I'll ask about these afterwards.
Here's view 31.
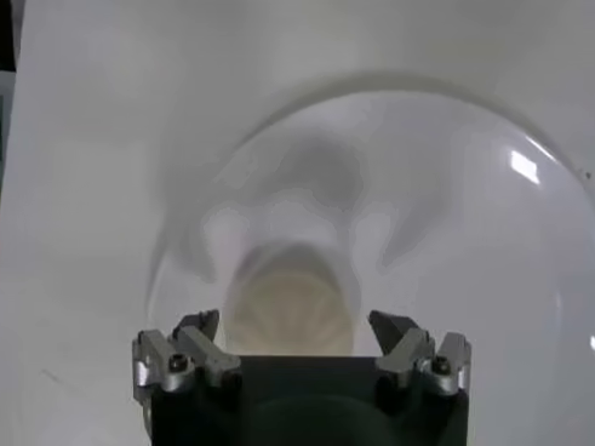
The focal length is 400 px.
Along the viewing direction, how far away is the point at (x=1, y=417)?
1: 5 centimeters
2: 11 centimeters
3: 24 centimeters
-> 3
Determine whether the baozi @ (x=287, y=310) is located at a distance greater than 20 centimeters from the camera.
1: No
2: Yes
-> 2
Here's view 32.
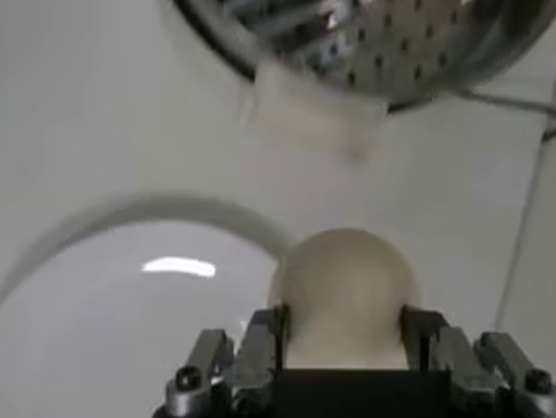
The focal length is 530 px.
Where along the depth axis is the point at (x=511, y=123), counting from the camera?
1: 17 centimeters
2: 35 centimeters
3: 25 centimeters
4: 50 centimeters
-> 4
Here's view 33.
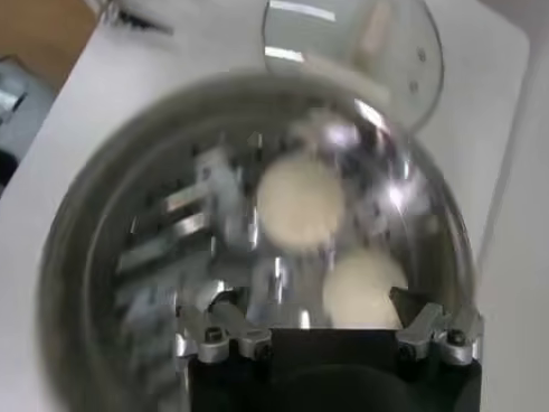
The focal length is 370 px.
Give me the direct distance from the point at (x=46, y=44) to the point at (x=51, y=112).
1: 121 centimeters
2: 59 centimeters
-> 1
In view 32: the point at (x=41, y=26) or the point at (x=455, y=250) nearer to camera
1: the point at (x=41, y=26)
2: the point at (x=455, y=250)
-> 1
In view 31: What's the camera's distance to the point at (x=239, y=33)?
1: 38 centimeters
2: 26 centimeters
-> 2
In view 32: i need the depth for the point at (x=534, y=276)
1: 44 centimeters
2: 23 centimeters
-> 1
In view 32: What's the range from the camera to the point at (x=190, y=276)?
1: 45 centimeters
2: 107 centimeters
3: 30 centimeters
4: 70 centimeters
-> 1
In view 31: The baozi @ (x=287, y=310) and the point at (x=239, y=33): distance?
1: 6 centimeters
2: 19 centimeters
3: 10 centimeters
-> 2
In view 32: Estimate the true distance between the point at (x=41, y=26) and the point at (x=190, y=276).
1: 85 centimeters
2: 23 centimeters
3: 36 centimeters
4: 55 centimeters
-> 2
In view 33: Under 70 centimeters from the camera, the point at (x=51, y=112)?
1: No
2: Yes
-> 2
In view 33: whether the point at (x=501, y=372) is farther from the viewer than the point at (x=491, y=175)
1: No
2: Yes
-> 1
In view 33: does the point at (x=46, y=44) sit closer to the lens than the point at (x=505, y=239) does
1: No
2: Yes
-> 1
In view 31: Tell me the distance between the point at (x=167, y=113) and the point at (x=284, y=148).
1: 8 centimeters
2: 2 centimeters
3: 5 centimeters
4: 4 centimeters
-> 1
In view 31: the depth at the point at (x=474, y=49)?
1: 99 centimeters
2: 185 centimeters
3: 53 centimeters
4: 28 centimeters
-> 4
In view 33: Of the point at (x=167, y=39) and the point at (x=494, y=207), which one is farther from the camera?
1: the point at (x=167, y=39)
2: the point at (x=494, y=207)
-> 2
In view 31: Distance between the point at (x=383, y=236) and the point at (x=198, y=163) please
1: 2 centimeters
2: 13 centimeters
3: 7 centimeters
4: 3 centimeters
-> 2
